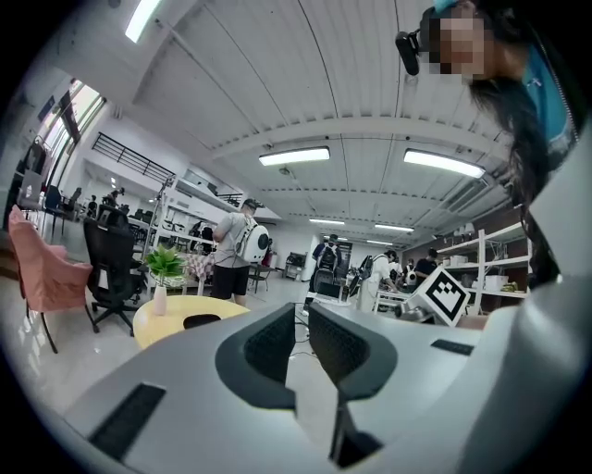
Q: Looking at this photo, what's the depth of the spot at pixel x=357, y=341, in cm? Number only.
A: 5.5
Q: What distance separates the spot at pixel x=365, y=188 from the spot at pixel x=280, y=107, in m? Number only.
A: 2.374
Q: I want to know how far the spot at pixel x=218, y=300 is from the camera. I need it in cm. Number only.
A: 76.6
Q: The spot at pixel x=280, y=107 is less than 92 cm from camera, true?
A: no
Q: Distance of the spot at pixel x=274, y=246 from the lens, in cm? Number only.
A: 523.7
